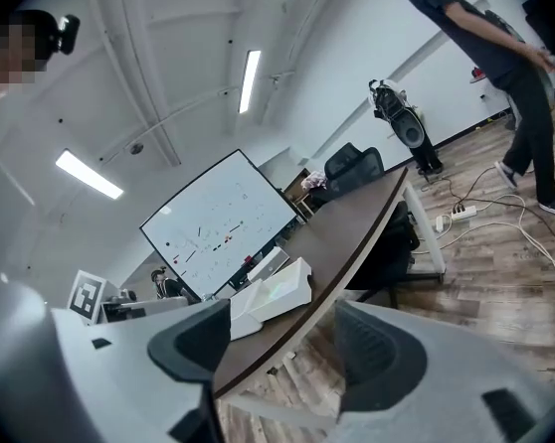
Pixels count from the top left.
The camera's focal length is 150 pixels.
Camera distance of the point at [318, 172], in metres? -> 1.845
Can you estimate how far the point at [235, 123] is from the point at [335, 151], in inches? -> 98.5
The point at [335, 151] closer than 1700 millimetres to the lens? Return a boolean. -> false
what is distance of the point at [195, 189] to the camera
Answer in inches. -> 49.6
